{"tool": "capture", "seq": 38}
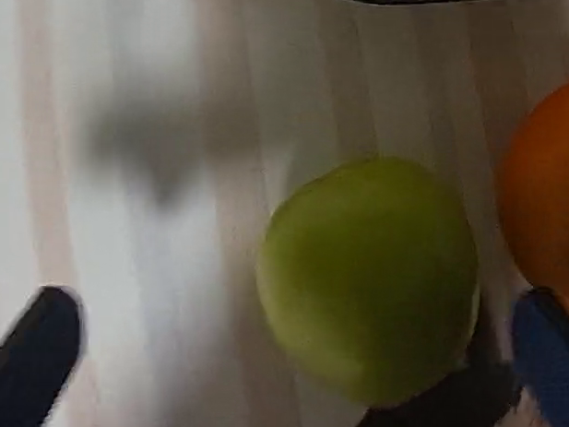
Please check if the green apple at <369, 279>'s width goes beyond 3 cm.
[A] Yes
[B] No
A

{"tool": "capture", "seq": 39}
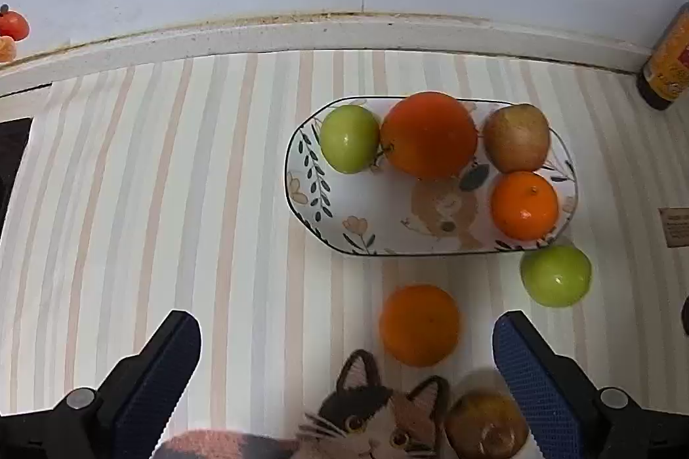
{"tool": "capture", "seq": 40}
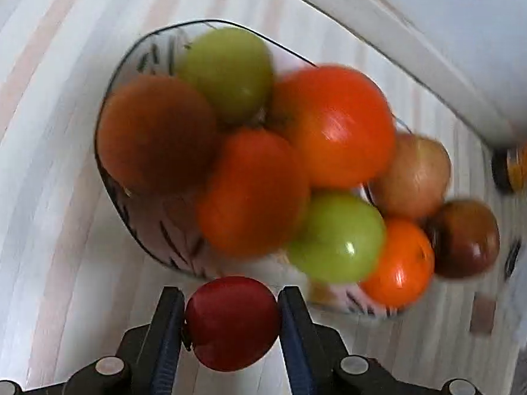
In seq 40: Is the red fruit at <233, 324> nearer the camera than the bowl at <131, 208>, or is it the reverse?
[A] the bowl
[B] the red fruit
B

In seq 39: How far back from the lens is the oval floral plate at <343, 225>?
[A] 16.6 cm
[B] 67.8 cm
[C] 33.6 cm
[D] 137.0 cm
C

